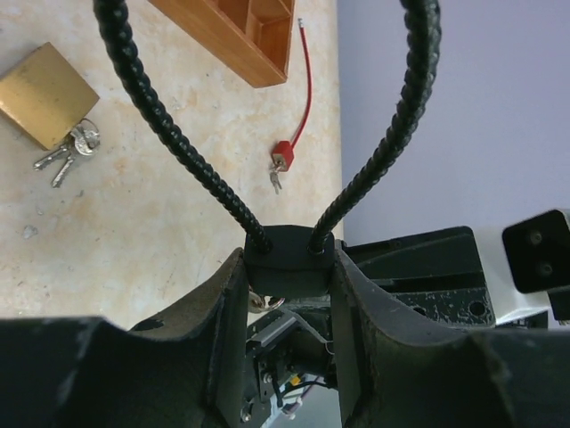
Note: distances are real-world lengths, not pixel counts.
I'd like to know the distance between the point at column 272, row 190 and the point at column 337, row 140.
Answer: 27.6 centimeters
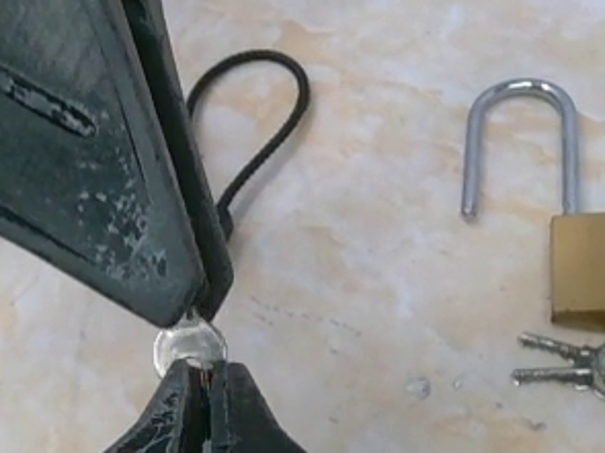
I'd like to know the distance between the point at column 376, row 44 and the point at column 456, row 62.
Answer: 4.2 centimeters
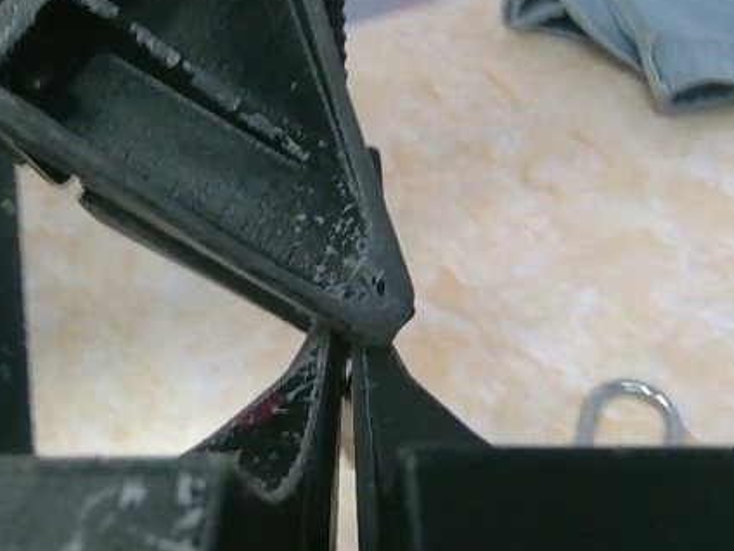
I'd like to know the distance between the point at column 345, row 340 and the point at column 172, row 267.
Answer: 33.3 centimeters
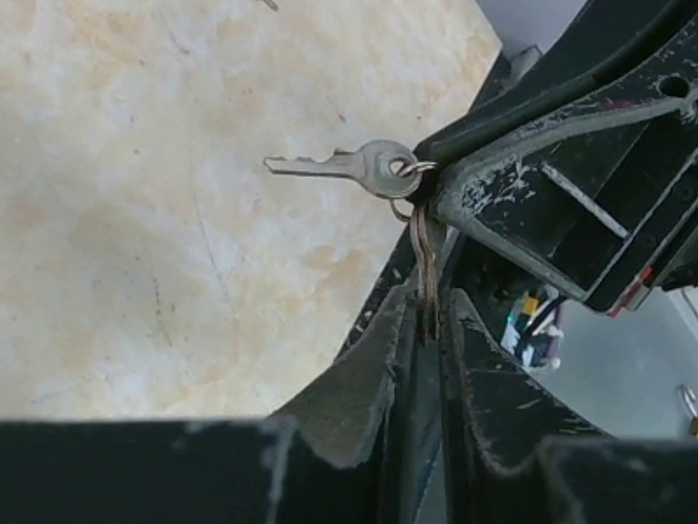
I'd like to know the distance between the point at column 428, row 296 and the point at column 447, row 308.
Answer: 1.6 centimeters
